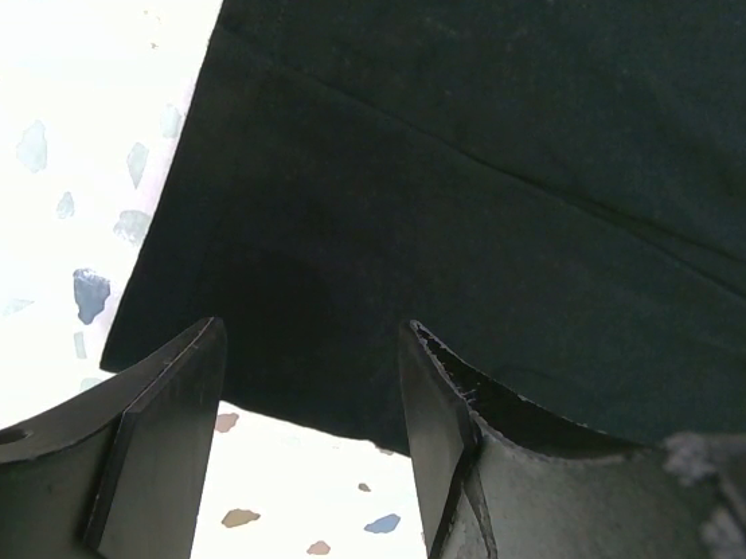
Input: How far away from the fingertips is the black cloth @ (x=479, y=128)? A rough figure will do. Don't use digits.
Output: ninety-eight millimetres
